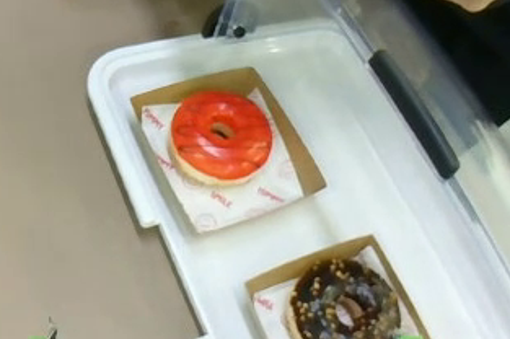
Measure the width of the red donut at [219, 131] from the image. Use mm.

89 millimeters

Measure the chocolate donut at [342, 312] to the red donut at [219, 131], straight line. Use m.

0.186 meters

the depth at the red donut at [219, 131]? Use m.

0.509 meters

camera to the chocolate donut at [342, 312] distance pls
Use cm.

44.9 centimeters

